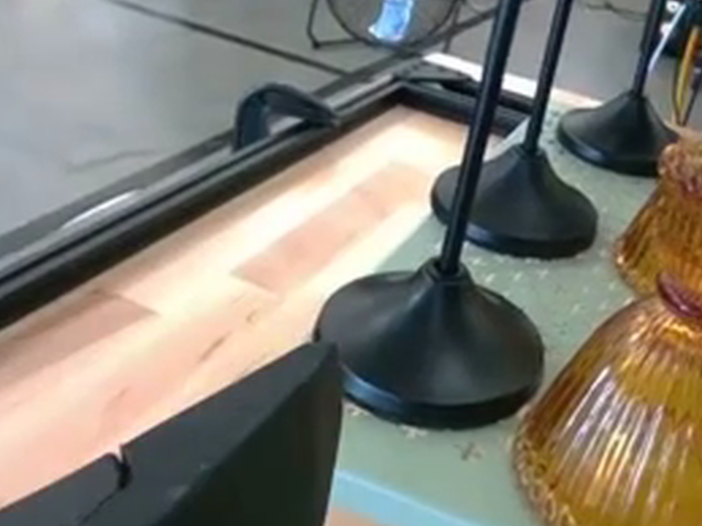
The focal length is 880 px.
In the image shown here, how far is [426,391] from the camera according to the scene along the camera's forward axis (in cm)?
23.3

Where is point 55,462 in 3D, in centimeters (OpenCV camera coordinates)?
(-11.0, 7.6, 36.3)

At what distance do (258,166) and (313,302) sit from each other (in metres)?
0.125

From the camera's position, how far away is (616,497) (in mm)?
203

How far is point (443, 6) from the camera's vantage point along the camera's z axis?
126.00 inches

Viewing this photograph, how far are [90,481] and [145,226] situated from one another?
16.40 inches

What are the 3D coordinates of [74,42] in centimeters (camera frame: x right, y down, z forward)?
(-78.8, -64.8, 271.6)

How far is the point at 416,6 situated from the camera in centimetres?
317.7

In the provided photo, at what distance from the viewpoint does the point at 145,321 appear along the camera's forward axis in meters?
0.432

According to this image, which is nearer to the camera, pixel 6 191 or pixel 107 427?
pixel 107 427

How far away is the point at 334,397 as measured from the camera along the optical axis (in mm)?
106

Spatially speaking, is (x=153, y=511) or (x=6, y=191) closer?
(x=153, y=511)

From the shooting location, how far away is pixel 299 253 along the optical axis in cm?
48.3

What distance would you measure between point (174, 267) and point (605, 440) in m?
0.300

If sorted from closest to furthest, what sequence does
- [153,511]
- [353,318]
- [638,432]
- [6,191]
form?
1. [153,511]
2. [638,432]
3. [353,318]
4. [6,191]

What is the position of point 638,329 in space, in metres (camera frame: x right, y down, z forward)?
(0.072, 0.017, 0.211)

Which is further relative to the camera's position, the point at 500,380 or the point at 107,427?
the point at 107,427

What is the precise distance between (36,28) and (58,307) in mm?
2554

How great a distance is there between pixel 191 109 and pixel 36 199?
53.2 cm

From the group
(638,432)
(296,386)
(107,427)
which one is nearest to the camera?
(296,386)

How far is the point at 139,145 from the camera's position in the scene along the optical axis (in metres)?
2.264

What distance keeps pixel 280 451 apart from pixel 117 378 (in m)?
0.327

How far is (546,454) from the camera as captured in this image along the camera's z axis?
219 mm
